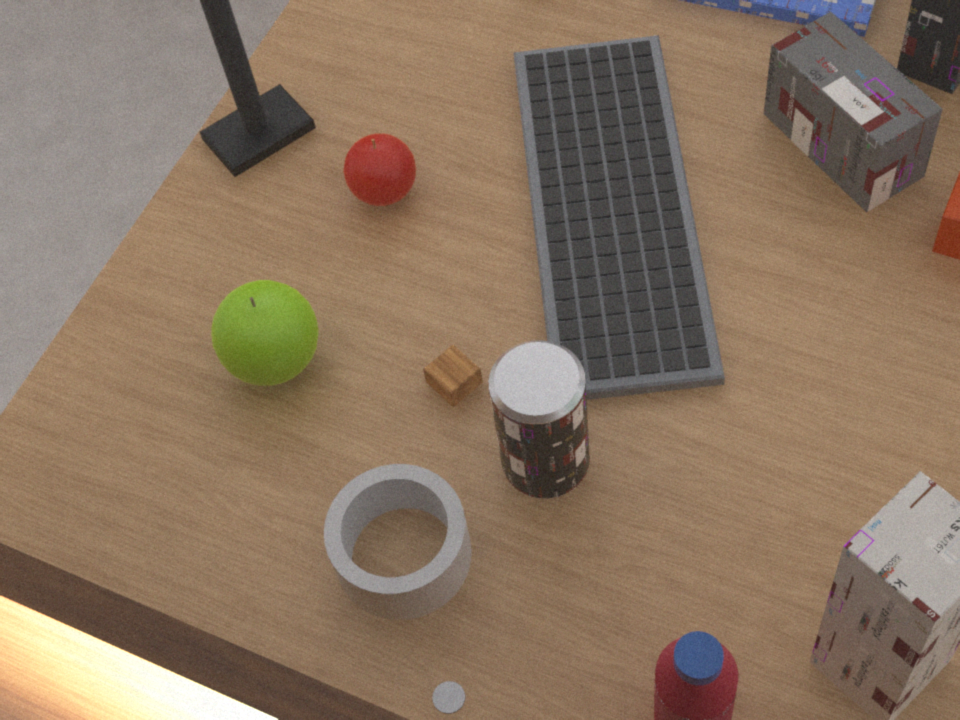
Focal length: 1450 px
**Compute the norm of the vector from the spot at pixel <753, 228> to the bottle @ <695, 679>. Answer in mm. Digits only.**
439

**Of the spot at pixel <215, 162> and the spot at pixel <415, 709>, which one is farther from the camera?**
spot at pixel <215, 162>

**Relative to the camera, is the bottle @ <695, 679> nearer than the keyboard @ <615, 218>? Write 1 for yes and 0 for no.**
1

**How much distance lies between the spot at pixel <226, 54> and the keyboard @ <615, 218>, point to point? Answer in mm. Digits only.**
344

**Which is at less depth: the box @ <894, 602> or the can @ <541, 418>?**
box

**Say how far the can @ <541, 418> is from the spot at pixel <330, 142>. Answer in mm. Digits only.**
418

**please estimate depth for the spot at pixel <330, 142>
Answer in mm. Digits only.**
1270

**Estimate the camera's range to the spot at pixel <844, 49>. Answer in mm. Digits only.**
1161

